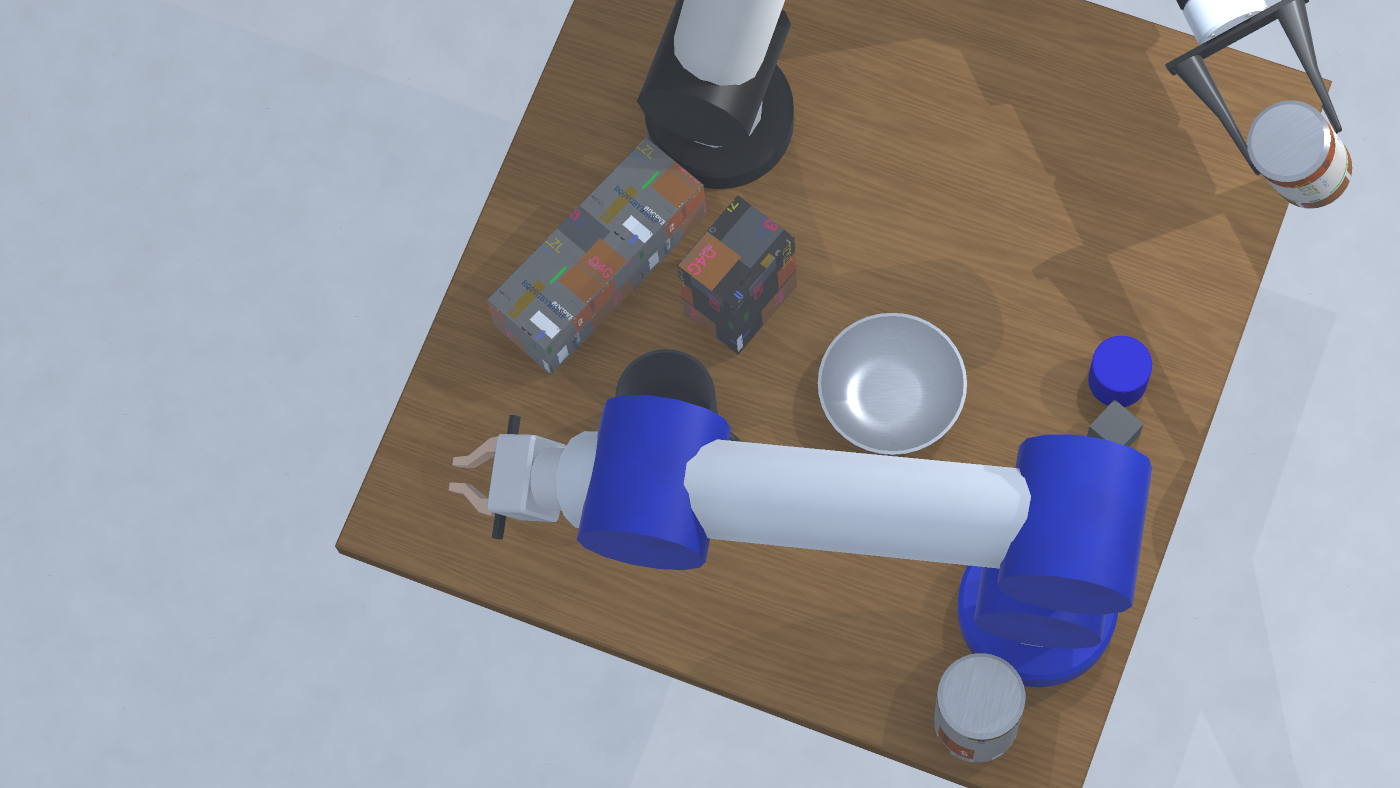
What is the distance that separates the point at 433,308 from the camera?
3.715 meters

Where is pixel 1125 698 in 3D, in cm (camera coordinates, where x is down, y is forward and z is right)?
(36.1, 352.2, 50.4)

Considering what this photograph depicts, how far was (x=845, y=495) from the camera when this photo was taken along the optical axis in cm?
235.8

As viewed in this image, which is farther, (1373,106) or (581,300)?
(1373,106)

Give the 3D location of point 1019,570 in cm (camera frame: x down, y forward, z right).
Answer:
(13.7, 231.2, 24.8)

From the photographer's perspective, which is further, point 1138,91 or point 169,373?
point 169,373

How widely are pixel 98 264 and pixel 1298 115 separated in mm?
1864

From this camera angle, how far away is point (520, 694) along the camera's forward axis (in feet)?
11.672

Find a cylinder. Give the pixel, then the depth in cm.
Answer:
(1120, 370), 265.4 cm

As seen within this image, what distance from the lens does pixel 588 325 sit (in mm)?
2713

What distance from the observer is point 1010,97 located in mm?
2791

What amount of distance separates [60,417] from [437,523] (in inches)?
45.39

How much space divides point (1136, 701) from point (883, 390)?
962 mm

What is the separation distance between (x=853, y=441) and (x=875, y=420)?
48 millimetres

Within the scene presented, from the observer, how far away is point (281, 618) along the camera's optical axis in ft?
11.813

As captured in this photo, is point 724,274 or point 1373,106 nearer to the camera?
point 724,274

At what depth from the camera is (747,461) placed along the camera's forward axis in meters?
2.385

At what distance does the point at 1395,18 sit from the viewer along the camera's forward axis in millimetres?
3776
